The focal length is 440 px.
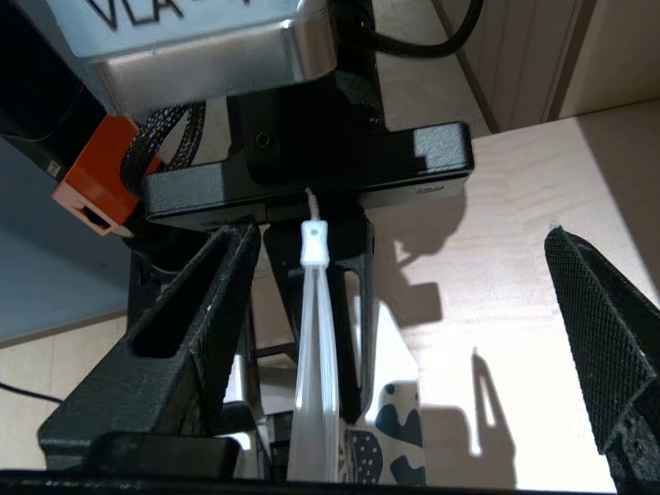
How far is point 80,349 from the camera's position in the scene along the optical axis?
128.3cm

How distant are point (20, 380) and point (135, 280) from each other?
1.01 m

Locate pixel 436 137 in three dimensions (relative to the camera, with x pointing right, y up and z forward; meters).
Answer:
(0.037, 0.038, 0.150)

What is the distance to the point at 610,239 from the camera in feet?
1.07

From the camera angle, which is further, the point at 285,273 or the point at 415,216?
the point at 415,216

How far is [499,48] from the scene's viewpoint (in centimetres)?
105.0

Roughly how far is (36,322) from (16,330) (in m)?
0.09

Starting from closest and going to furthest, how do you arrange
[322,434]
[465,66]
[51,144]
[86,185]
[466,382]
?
[322,434], [466,382], [51,144], [86,185], [465,66]

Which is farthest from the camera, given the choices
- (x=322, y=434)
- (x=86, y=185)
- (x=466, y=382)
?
(x=86, y=185)

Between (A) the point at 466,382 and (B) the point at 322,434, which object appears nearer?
(B) the point at 322,434

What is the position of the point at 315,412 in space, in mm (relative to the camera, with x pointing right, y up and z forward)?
(-4, -50, 134)

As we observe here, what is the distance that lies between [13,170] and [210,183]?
31.64 inches

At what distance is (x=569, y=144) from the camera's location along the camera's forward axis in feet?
1.20

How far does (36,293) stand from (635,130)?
1255mm

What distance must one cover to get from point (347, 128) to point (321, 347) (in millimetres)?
75

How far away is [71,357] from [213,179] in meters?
1.34

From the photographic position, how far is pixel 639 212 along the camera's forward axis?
1.081 ft

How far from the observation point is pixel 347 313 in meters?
0.16

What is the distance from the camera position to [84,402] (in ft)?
0.23

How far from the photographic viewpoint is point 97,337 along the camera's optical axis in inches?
50.51

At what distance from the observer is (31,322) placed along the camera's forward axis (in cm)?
126.1

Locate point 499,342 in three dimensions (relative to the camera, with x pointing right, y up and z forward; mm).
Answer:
(125, -70, 317)

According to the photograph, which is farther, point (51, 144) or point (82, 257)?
point (82, 257)
